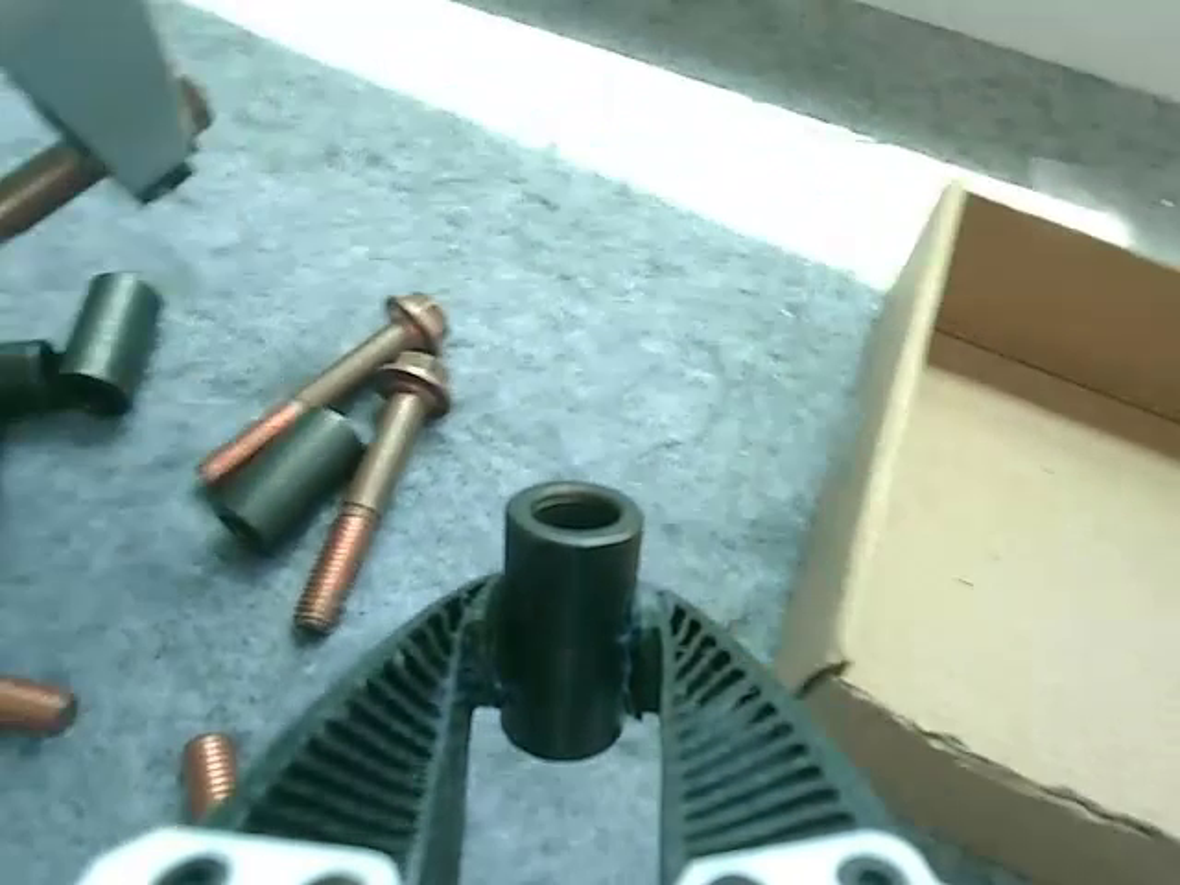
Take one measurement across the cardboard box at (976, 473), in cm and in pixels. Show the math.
Actual size ~ 16.4 cm
Opposite edges: (976, 194), (976, 850)
Size in the image = 850 - 194 = 656 px
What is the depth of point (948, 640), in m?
0.203
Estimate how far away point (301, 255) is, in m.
0.249
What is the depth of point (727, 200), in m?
0.292
